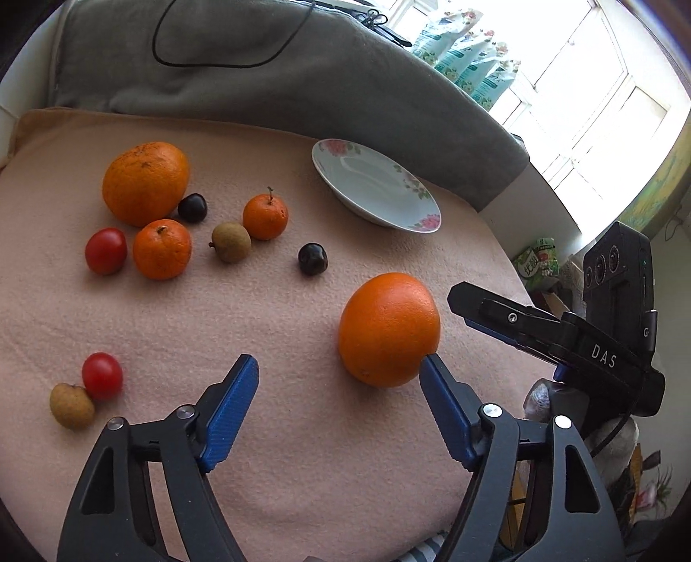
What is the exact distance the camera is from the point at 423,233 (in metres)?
0.263

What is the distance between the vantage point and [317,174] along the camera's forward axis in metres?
0.294

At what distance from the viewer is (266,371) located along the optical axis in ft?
0.474

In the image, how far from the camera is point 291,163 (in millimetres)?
285

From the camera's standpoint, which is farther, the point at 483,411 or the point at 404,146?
the point at 404,146

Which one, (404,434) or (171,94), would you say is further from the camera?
(171,94)

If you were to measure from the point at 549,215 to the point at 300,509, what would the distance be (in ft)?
2.857

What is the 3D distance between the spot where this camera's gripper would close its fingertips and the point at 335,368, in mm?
39

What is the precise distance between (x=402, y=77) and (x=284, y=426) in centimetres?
38.5

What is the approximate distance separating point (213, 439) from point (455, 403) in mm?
78

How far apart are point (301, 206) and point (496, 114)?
148.3 centimetres

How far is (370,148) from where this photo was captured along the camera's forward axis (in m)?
0.349

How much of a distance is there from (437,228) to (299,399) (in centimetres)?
23.8

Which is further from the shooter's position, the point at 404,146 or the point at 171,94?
the point at 404,146

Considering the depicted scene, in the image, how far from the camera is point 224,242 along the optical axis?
16.4 cm

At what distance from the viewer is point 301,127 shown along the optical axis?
11.80 inches

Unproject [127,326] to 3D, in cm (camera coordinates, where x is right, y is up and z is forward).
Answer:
(-12.5, -2.3, 11.7)

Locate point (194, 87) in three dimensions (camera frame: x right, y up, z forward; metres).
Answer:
(-0.169, 0.231, 0.207)

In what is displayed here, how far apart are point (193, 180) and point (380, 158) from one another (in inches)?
10.19

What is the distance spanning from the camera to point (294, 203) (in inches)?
9.78

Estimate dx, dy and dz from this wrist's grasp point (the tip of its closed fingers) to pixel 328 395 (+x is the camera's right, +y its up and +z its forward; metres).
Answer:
(-0.007, -0.031, 0.022)

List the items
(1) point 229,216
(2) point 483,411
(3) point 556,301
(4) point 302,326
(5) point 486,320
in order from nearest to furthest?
(2) point 483,411 → (5) point 486,320 → (4) point 302,326 → (1) point 229,216 → (3) point 556,301

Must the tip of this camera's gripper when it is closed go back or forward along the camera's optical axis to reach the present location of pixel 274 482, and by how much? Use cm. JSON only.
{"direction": "back", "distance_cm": 2.4}

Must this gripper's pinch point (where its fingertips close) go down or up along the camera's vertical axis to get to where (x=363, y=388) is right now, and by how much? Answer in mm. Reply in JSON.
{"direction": "down", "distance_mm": 32}

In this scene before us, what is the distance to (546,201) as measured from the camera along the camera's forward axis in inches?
21.06

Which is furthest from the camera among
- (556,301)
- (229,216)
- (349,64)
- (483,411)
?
(556,301)

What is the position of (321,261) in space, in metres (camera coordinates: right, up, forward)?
(-0.014, 0.019, 0.198)
